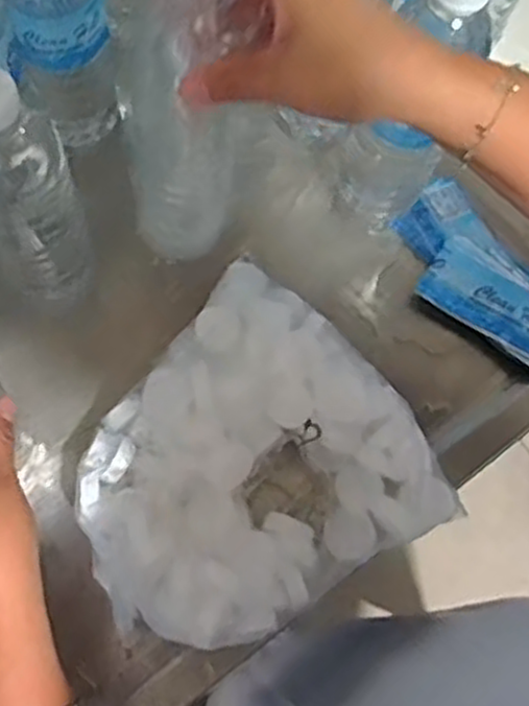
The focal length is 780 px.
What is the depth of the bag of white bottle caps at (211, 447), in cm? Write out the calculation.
Edges: (95, 575), (393, 388)
Real size ≈ 22.5 cm
Apparent size = √((393 − 95)² + (575 − 388)²) = 352 px
Distance = focal length × real size ÷ apparent size = 780 × 22.5 ÷ 352 = 49.9 cm
